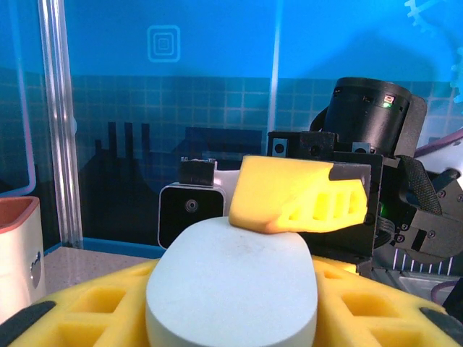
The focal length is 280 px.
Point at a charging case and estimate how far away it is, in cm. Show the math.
Location: (228, 285)
Edges: (148, 281), (315, 281)
Apparent span = 315 - 148 = 167 px
Real span: about 3.9 cm
Distance = focal length * real span / apparent span = 280 * 3.9 / 167 = 6.5 cm
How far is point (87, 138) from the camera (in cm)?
68.8
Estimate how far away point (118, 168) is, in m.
0.690
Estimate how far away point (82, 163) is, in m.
0.704
